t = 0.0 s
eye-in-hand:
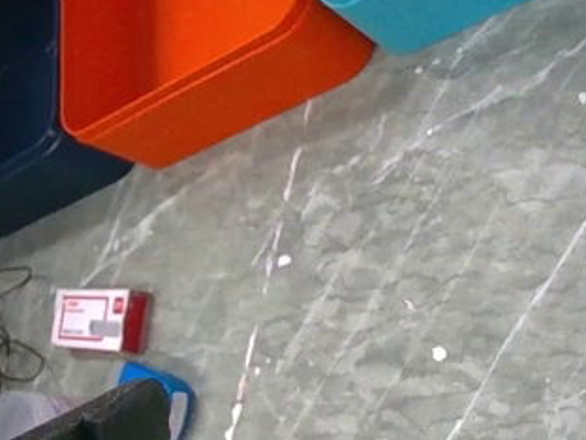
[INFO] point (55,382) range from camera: 55.0 centimeters
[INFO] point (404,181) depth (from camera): 40.5 centimeters
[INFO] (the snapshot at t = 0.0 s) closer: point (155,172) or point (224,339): point (224,339)
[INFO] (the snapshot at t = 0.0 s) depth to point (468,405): 34.8 centimeters
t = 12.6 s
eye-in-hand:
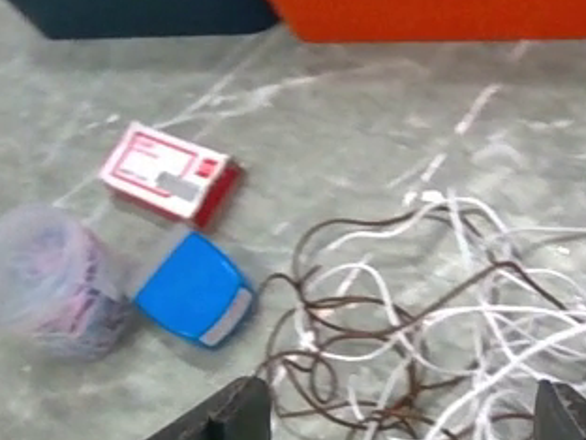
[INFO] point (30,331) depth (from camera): 37.8 centimeters
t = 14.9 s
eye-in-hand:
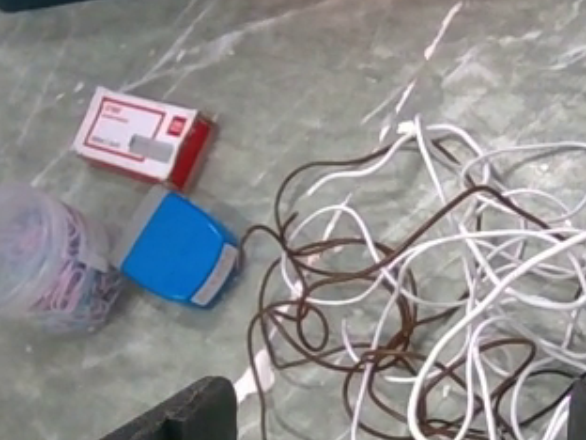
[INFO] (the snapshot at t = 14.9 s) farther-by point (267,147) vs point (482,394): 11.1 centimeters
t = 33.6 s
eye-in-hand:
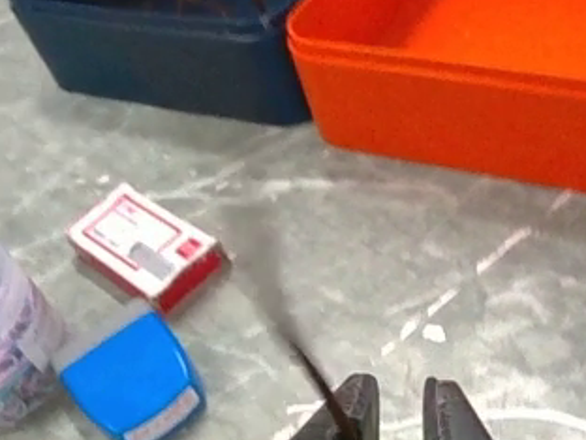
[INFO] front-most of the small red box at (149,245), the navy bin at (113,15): the small red box
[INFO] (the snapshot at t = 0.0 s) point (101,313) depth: 50.8 centimeters
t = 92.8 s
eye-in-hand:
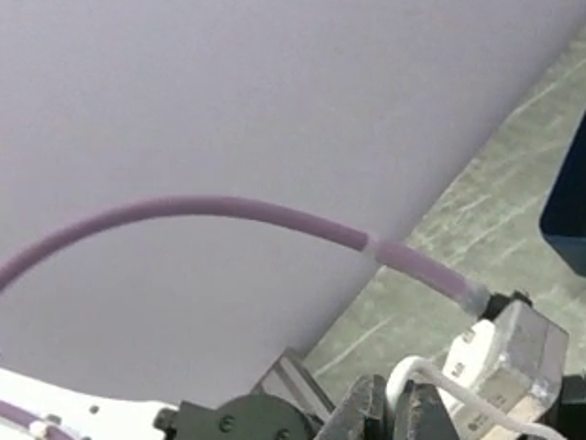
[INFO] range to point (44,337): 75.6 centimeters
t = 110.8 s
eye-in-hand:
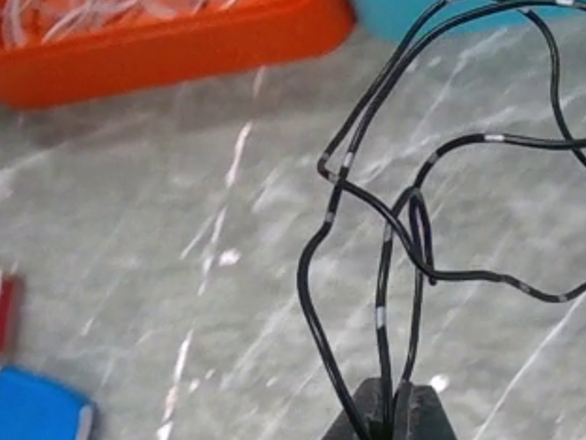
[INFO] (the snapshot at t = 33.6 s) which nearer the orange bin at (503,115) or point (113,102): the orange bin at (503,115)
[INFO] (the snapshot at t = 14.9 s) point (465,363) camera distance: 30.4 centimeters
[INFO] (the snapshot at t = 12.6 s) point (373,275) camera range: 35.8 centimeters
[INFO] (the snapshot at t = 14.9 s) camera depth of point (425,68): 36.5 centimeters
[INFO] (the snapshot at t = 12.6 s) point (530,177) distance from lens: 34.6 centimeters
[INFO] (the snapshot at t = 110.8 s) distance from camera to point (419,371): 35.5 centimeters
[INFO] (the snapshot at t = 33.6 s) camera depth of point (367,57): 35.1 centimeters
